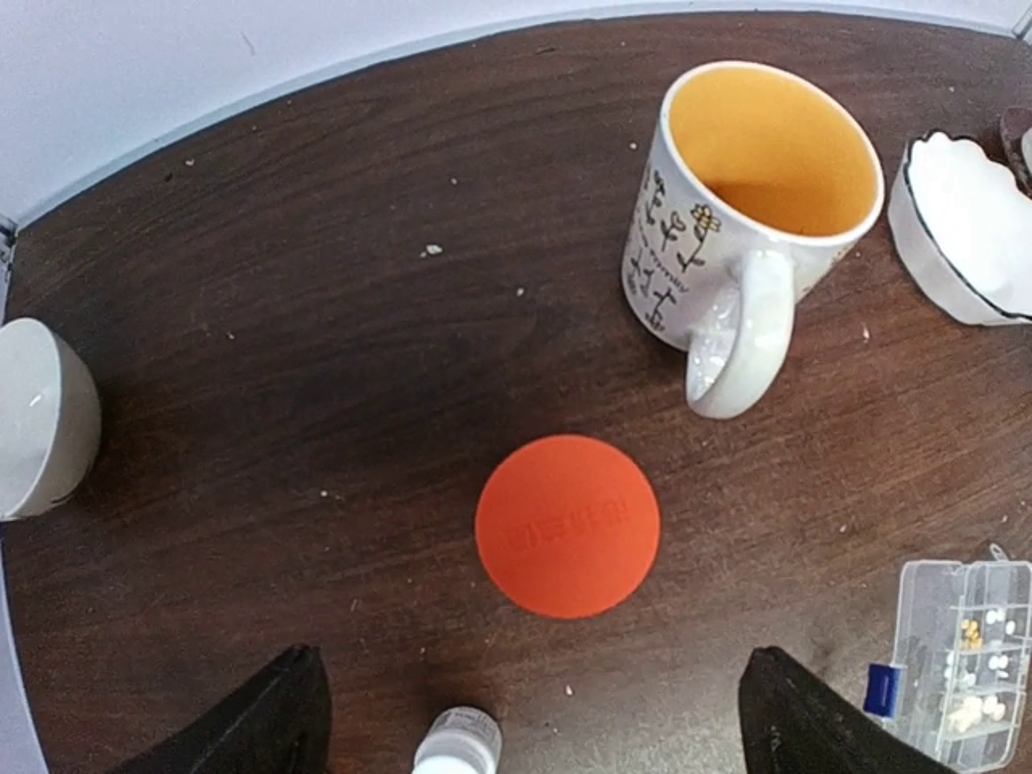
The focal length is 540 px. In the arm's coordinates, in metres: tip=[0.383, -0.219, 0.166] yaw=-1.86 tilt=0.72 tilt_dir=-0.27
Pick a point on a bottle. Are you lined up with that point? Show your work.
Bottle: pixel (463, 740)
Where the gripper would land if lowered straight down: (543, 613)
Error right in the picture ≈ -0.032 m
Error up in the picture ≈ -0.050 m
Picture right, in the arm's axes = (cos(yaw), sin(yaw)) = (cos(-1.86), sin(-1.86)) = (-0.285, -0.958)
Picture up, in the arm's axes = (-sin(yaw), cos(yaw)) = (0.958, -0.285)
Move = error right · picture right + error up · picture up = -0.032 · (-0.285, -0.958) + (-0.050) · (0.958, -0.285) = (-0.039, 0.045) m
New position = tip + move = (0.383, -0.219) + (-0.039, 0.045) = (0.344, -0.174) m
Length of the move = √((-0.039)² + 0.045²) = 0.060 m
Lined up (within 0.02 m)? 0.060 ≥ 0.02, so no
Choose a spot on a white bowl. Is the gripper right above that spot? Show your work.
White bowl: pixel (958, 208)
Where the gripper would land if lowered straight down: (543, 613)
Error right in the picture ≈ 0.295 m
Error up in the picture ≈ 0.238 m
Picture right, in the arm's axes = (cos(yaw), sin(yaw)) = (cos(-1.86), sin(-1.86)) = (-0.285, -0.958)
Picture up, in the arm's axes = (-sin(yaw), cos(yaw)) = (0.958, -0.285)
Move = error right · picture right + error up · picture up = 0.295 · (-0.285, -0.958) + 0.238 · (0.958, -0.285) = (0.144, -0.350) m
New position = tip + move = (0.383, -0.219) + (0.144, -0.350) = (0.527, -0.569) m
Length of the move = √(0.144² + (-0.350)²) = 0.378 m
Lined up (within 0.02 m)? 0.378 ≥ 0.02, so no
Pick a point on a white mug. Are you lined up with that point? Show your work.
White mug: pixel (761, 184)
Where the gripper would land if lowered straight down: (543, 613)
Error right in the picture ≈ 0.106 m
Error up in the picture ≈ 0.191 m
Picture right, in the arm's axes = (cos(yaw), sin(yaw)) = (cos(-1.86), sin(-1.86)) = (-0.285, -0.958)
Picture up, in the arm's axes = (-sin(yaw), cos(yaw)) = (0.958, -0.285)
Move = error right · picture right + error up · picture up = 0.106 · (-0.285, -0.958) + 0.191 · (0.958, -0.285) = (0.153, -0.156) m
New position = tip + move = (0.383, -0.219) + (0.153, -0.156) = (0.536, -0.375) m
Length of the move = √(0.153² + (-0.156)²) = 0.219 m
Lined up (within 0.02 m)? 0.219 ≥ 0.02, so no
